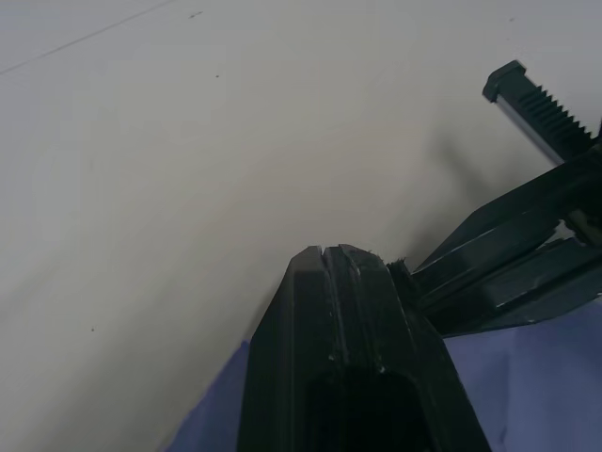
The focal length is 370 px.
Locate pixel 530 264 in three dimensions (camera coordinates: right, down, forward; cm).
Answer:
(5.5, 0.9, 8.9)

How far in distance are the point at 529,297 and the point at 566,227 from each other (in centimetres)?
2.4

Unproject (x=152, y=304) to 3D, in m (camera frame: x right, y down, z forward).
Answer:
(-0.050, 0.027, 0.124)

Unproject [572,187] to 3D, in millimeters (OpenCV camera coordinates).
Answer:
(70, -10, 95)

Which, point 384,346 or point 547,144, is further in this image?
point 547,144

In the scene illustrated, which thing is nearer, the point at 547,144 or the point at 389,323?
the point at 389,323

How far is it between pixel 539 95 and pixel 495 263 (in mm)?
70

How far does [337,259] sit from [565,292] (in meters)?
0.056

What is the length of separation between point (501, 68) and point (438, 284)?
88 millimetres

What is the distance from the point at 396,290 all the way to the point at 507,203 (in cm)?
5.1

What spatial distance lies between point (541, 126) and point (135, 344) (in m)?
0.149

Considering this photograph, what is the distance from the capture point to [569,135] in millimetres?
116

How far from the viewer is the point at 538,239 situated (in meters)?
0.091

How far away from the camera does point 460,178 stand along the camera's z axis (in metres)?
0.163

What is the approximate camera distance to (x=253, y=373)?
65 mm

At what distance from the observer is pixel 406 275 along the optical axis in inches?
3.25

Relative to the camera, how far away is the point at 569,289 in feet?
0.279

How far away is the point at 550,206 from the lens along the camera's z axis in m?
0.094

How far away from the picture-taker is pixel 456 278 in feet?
0.297

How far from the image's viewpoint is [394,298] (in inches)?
2.56

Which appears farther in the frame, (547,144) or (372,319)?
(547,144)
